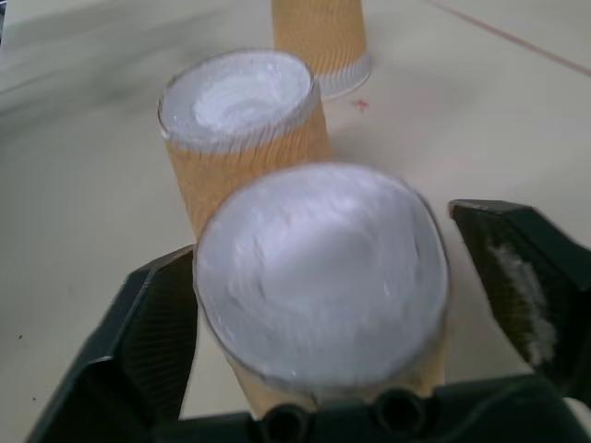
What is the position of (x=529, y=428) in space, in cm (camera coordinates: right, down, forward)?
(3.1, 2.7, 4.6)

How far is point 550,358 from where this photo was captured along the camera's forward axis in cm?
6.4

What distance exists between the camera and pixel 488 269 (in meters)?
0.081

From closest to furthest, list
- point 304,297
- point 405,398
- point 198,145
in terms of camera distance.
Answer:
1. point 405,398
2. point 304,297
3. point 198,145

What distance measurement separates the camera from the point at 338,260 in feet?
0.254

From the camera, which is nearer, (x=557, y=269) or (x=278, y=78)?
(x=557, y=269)

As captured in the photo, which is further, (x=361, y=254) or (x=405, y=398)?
(x=361, y=254)

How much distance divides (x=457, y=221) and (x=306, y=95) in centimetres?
6.1

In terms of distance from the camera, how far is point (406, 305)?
75 mm

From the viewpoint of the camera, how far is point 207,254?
82 millimetres

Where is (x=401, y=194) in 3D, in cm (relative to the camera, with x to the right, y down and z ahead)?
(2.8, -0.7, 9.2)

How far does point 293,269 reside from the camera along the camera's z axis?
0.255ft

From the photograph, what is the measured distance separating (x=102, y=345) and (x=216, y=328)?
0.020m

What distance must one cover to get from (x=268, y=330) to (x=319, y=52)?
0.207 meters

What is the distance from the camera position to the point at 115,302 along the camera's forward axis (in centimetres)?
7.0

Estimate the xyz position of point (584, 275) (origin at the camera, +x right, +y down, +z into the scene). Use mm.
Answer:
(48, 9, 59)

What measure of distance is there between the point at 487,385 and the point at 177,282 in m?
0.064

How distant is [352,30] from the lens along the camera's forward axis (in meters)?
0.229

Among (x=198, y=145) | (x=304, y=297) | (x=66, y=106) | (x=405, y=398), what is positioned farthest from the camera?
(x=66, y=106)

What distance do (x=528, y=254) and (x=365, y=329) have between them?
3.4 cm

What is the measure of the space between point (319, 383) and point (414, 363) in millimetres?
20

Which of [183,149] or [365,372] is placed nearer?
[365,372]

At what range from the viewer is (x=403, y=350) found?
2.74 inches
